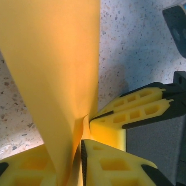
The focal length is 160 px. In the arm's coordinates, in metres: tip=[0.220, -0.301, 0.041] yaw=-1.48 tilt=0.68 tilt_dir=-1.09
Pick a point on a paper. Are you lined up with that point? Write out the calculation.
Paper: pixel (52, 63)
Spot straight below the gripper: (74, 146)
Offset right in the image ≈ -0.004 m
Offset up in the image ≈ 0.048 m
Image right, in the arm's axes = (cos(yaw), sin(yaw)) = (cos(-1.48), sin(-1.48)) = (0.091, -0.996)
Image up, in the arm's axes = (-sin(yaw), cos(yaw)) = (0.996, 0.091)
Move = offset right × image right + offset up × image up = -0.004 × (0.091, -0.996) + 0.048 × (0.996, 0.091) = (0.047, 0.008) m
Target = tip + move = (0.220, -0.301) + (0.047, 0.008) = (0.267, -0.293) m
Distance to move = √(0.047² + 0.008²) = 0.048 m
Lined up (within 0.02 m)? 0.048 ≥ 0.02, so no
